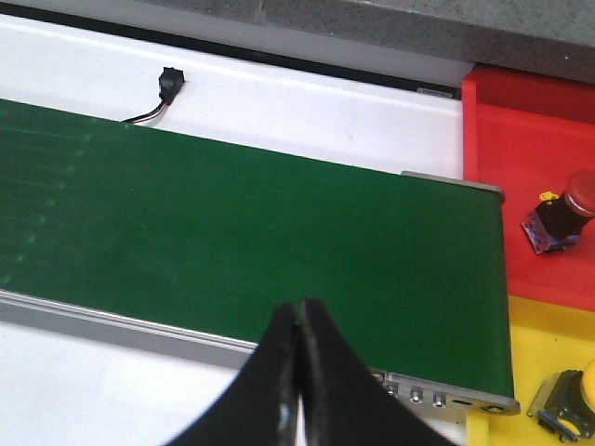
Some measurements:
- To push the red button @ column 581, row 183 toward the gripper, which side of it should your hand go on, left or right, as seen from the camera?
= right
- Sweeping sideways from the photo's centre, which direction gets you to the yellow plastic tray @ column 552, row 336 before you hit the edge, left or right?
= right
